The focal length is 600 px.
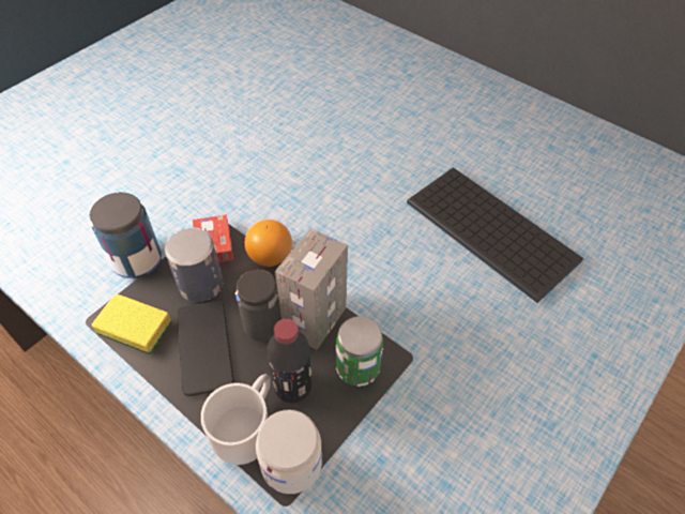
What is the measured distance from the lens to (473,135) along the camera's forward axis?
1246 millimetres

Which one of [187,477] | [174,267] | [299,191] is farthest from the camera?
[187,477]

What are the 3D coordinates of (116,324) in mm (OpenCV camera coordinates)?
(-351, 105, 927)

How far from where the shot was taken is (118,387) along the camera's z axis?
0.897m

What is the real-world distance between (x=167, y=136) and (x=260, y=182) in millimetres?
240

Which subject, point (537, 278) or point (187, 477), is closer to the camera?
point (537, 278)

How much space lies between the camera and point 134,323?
0.929m

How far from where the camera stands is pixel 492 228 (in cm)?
107.1

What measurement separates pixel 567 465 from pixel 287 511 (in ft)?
1.286

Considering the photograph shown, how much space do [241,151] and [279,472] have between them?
0.681 metres

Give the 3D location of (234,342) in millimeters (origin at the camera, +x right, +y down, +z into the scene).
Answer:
(-170, 134, 944)

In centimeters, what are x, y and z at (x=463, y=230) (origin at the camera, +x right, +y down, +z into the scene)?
(21.7, -4.7, 107.1)

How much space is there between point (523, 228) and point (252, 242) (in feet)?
1.588

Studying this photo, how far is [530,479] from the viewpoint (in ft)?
2.697

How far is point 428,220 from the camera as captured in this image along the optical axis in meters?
1.101

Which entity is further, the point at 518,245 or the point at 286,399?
the point at 518,245

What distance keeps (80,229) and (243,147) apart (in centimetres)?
34.9

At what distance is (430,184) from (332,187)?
0.188 m

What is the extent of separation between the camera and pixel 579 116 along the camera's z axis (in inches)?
50.70

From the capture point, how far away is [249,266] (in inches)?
40.71

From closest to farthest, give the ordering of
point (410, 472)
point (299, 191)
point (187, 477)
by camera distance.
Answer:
point (410, 472) < point (299, 191) < point (187, 477)

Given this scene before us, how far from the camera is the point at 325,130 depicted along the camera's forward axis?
1251mm
